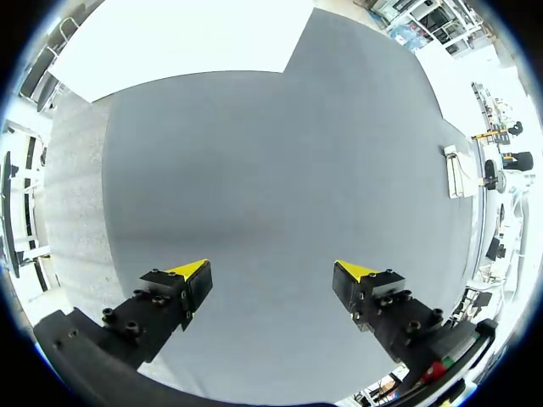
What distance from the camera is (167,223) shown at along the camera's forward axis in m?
0.214

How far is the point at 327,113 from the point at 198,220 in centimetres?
25.5

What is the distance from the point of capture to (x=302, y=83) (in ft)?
0.820

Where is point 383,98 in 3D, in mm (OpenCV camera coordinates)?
(246, -226, 287)

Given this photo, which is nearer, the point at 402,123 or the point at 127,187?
the point at 127,187

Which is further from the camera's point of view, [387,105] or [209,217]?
[387,105]

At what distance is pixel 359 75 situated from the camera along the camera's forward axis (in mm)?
275

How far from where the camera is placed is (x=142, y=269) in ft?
0.674

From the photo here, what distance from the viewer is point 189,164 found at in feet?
0.722

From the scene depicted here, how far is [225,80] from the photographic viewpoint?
22.6cm

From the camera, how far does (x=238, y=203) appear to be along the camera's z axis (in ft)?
0.765

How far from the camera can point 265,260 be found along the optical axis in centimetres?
24.0

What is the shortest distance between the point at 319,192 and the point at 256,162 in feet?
0.325

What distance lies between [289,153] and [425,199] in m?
0.354

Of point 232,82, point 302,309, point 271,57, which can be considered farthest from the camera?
point 302,309

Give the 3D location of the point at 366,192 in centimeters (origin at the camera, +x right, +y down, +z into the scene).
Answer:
(15.9, -1.6, 27.2)

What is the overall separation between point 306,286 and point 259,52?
34.9cm
